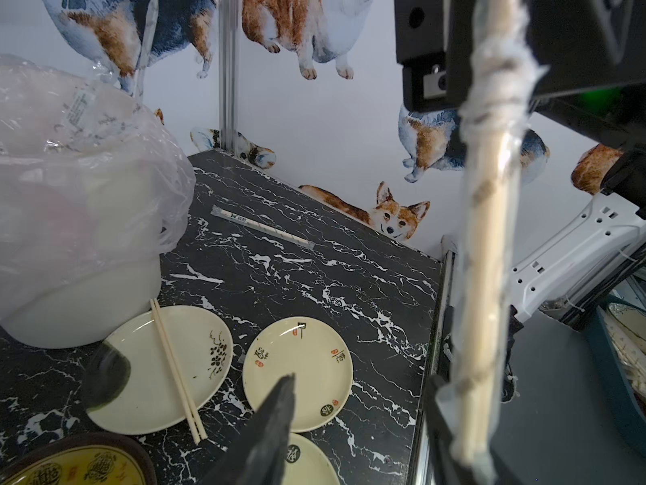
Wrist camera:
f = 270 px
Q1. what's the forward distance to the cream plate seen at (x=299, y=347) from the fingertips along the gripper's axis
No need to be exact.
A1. 9 inches

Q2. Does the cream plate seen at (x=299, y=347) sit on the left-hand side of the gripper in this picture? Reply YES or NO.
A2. YES

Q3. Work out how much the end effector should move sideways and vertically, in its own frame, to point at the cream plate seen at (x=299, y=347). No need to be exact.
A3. left by 4 inches, then down by 9 inches

